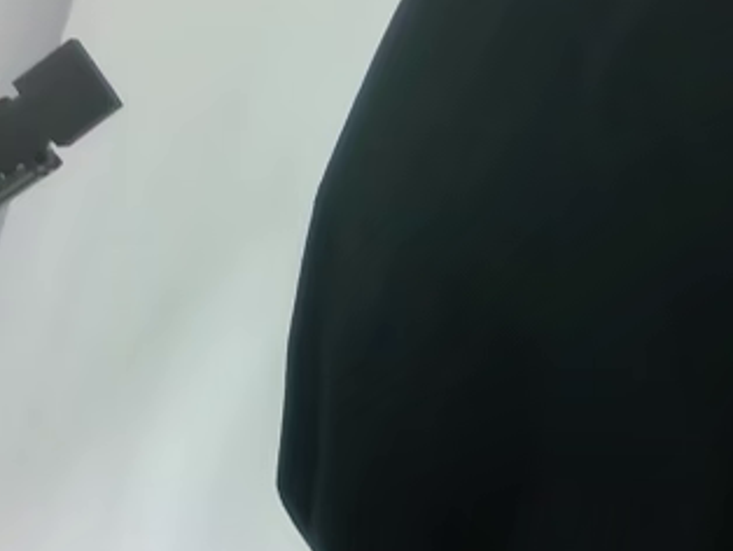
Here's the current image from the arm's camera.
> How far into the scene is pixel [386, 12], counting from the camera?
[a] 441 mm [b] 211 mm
[a]
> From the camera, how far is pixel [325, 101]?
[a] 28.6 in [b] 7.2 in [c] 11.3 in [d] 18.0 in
[d]
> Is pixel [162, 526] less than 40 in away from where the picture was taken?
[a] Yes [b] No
[a]
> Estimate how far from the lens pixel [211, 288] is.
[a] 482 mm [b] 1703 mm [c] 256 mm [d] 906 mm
[a]
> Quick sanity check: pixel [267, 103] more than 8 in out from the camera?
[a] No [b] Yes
[b]
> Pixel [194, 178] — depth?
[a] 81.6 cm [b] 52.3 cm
[b]
